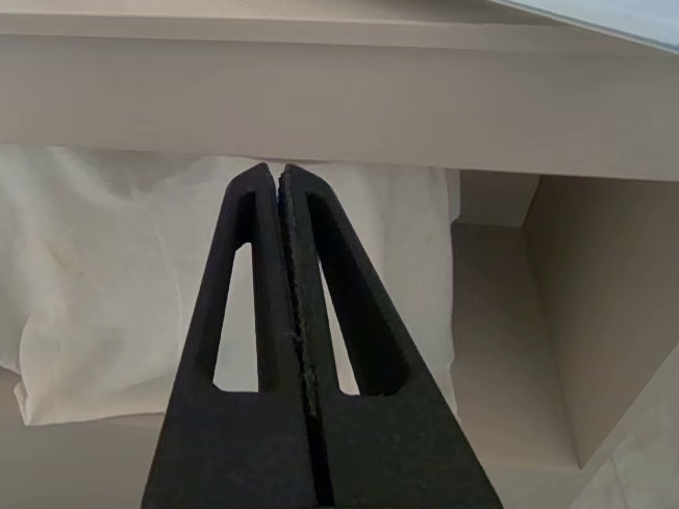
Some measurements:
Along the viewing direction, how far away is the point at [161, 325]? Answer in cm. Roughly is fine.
69 cm
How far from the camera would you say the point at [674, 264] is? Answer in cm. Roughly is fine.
64 cm
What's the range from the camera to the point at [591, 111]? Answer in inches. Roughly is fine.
17 in
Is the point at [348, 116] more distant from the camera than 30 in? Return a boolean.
false
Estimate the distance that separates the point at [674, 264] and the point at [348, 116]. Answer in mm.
368 mm
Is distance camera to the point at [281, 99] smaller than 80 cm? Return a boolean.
true
